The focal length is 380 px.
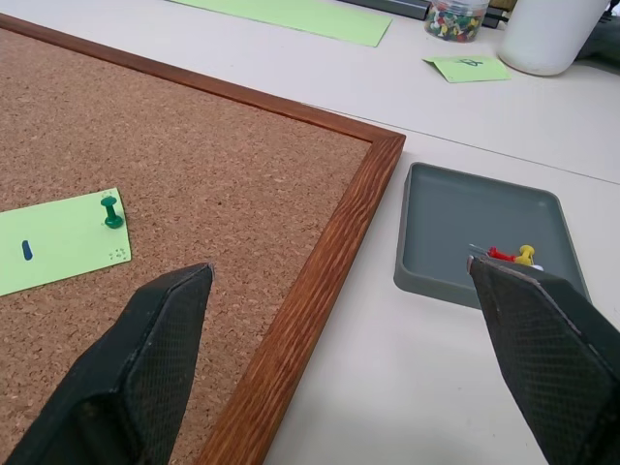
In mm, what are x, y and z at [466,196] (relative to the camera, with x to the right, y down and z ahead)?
(98, -22, 230)

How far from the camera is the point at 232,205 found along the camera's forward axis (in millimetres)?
194

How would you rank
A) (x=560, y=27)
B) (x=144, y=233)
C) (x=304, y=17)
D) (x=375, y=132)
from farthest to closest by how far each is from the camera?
(x=304, y=17) > (x=560, y=27) > (x=375, y=132) > (x=144, y=233)

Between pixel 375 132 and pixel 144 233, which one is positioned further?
pixel 375 132

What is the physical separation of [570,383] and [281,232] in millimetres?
135

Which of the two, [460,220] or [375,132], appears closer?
[460,220]

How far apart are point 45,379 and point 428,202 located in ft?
0.647

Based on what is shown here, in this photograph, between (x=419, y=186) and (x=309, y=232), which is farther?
(x=419, y=186)

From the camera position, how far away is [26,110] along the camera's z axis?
0.233 metres

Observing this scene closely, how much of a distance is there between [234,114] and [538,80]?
1.015ft

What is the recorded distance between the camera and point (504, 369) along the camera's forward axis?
0.285 ft

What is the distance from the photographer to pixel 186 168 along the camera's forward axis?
0.691 feet

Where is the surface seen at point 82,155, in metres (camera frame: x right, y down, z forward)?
(-0.123, -0.043, 0.210)

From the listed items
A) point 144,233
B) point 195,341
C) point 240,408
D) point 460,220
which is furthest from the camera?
point 460,220

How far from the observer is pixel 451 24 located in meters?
0.410

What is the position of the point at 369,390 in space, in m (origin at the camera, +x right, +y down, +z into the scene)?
(0.025, 0.061, 0.148)

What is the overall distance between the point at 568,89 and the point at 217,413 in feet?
1.386

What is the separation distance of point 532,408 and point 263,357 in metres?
0.089

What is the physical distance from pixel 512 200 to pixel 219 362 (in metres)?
0.195

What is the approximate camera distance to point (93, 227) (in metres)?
0.176

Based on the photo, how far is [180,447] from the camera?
119 mm

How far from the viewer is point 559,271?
19.4 centimetres

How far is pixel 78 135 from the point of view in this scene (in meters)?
0.222
